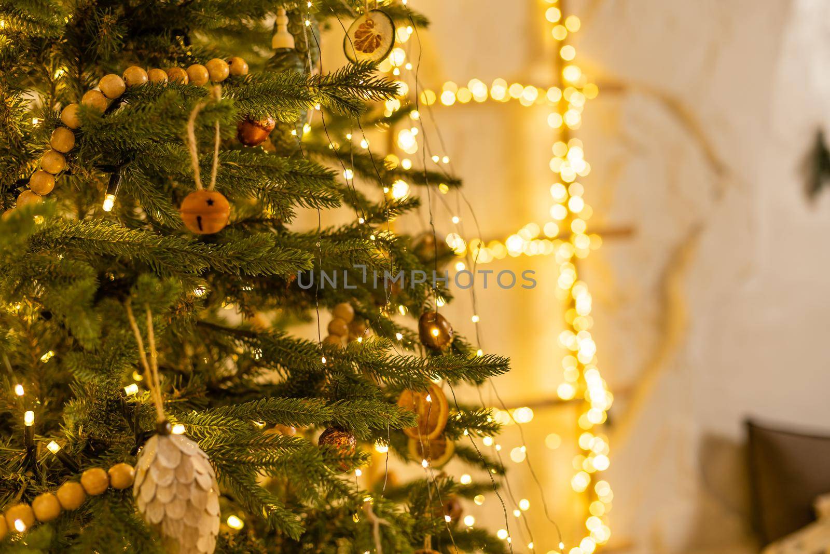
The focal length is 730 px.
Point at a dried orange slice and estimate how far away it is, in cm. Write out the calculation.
Location: (426, 411)
Opposite edges: (423, 391), (430, 437)
Size in pixels = sqrt((430 - 423)^2 + (437 - 391)^2) = 47 px
Physical size ≈ 4.7 cm
Depth = focal length * physical size / size in pixels = 730 * 4.7 / 47 = 73.0 cm
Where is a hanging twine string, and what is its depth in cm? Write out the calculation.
Location: (153, 359)
Opposite edges: (128, 301), (162, 420)
Size in pixels = sqrt((162 - 128)^2 + (420 - 301)^2) = 124 px
Physical size ≈ 9.1 cm
Depth = focal length * physical size / size in pixels = 730 * 9.1 / 124 = 53.6 cm
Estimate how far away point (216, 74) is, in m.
0.67
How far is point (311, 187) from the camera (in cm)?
65.9
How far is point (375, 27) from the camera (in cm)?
75.9
